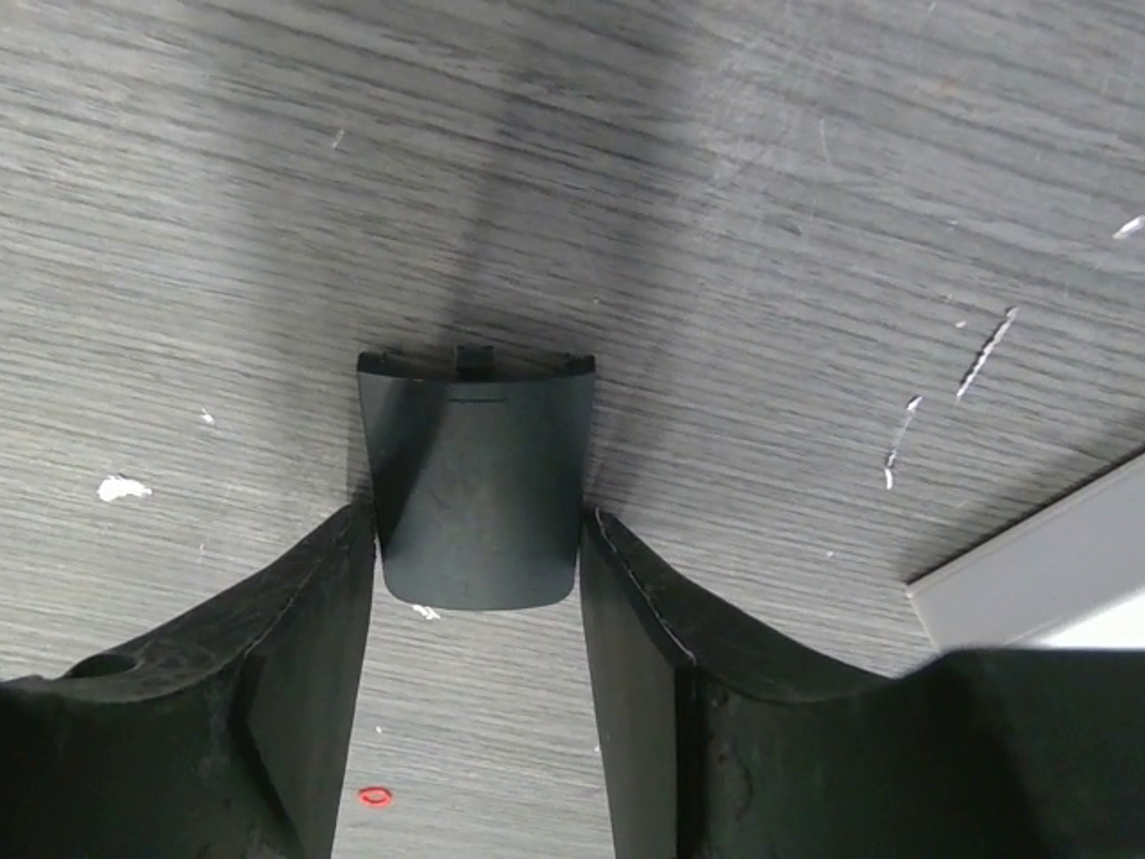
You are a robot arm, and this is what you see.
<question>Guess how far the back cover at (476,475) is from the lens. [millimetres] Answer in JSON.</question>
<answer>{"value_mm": 130}</answer>
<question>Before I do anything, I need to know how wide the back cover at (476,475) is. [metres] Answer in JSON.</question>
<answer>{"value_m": 0.037}</answer>
